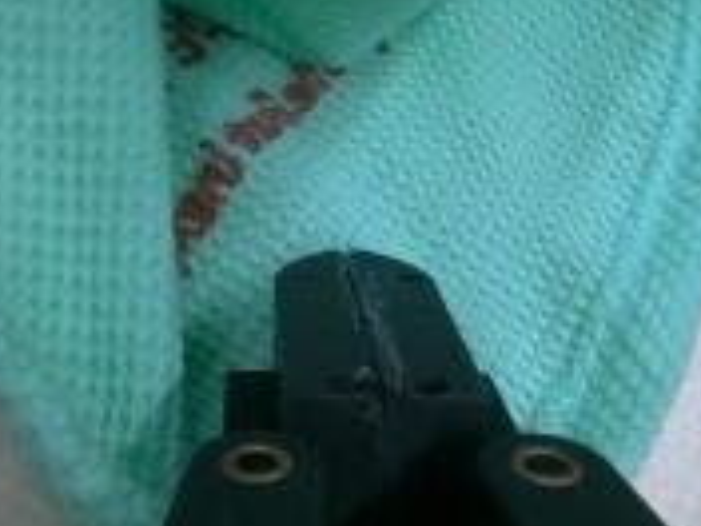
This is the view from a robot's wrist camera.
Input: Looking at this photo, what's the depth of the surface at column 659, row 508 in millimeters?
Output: 115 millimetres.
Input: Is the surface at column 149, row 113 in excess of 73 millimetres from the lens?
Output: Yep.
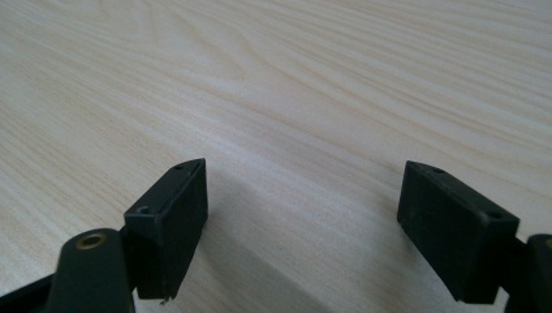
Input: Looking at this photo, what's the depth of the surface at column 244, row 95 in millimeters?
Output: 135 millimetres.
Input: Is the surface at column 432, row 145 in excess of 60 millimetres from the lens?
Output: Yep.
